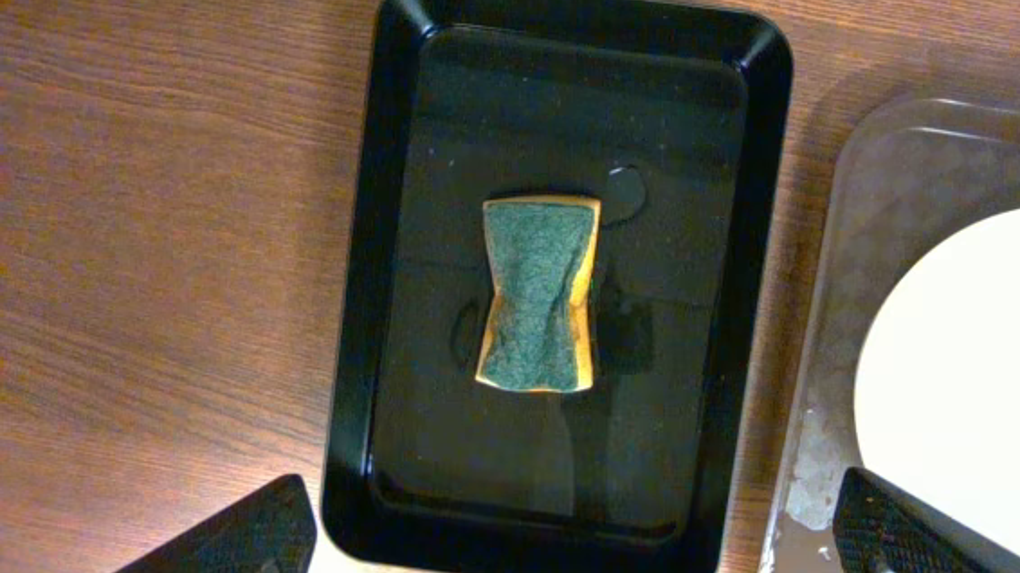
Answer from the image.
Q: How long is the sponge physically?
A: 9.2 cm
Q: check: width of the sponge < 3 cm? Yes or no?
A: no
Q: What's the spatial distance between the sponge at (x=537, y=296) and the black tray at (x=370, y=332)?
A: 9.0 cm
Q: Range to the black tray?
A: 29.4 cm
